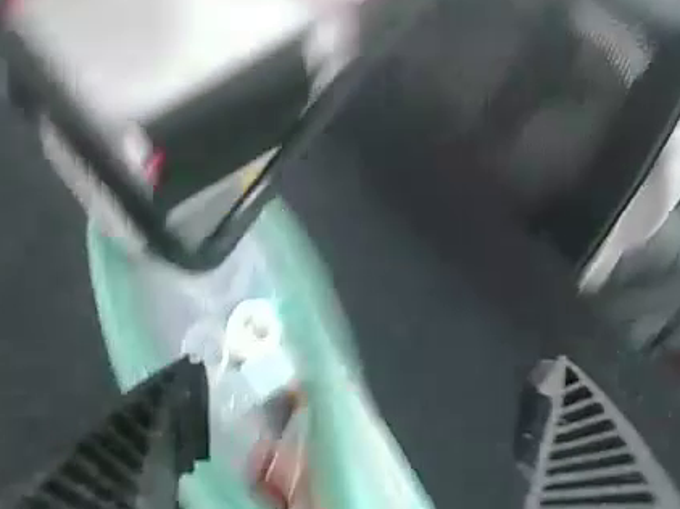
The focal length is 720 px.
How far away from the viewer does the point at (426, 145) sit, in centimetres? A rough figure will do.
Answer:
49 centimetres
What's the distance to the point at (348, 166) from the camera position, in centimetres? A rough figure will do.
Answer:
45 centimetres
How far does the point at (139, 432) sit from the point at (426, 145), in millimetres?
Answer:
404 millimetres
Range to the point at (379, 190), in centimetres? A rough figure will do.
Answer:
45 centimetres
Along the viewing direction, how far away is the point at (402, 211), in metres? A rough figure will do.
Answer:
0.45 metres
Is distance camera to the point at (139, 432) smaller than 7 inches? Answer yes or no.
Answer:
Yes
